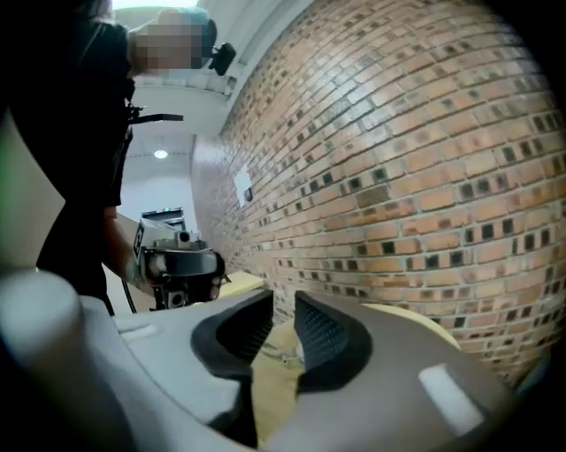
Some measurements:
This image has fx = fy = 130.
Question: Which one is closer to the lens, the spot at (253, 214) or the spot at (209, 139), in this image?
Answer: The closer one is the spot at (253, 214).

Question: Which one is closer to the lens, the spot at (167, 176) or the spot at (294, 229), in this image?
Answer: The closer one is the spot at (294, 229).

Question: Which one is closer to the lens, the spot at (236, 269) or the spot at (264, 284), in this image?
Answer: The closer one is the spot at (264, 284).

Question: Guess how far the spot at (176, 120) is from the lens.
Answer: Maybe 1003 millimetres.

